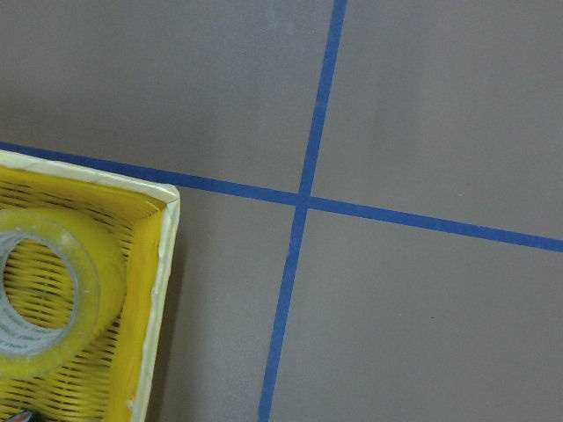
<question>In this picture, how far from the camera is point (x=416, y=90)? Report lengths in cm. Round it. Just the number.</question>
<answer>34</answer>
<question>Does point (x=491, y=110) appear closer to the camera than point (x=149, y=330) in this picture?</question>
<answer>no</answer>
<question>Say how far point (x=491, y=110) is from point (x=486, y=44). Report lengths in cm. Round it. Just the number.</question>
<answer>5</answer>
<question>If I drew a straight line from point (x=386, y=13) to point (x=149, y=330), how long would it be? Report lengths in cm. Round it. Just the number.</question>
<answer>30</answer>
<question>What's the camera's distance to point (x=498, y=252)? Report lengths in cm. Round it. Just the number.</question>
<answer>35</answer>
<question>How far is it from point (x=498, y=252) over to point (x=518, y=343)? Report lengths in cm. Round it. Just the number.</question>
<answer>8</answer>
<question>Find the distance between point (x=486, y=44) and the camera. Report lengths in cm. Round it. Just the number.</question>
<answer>34</answer>
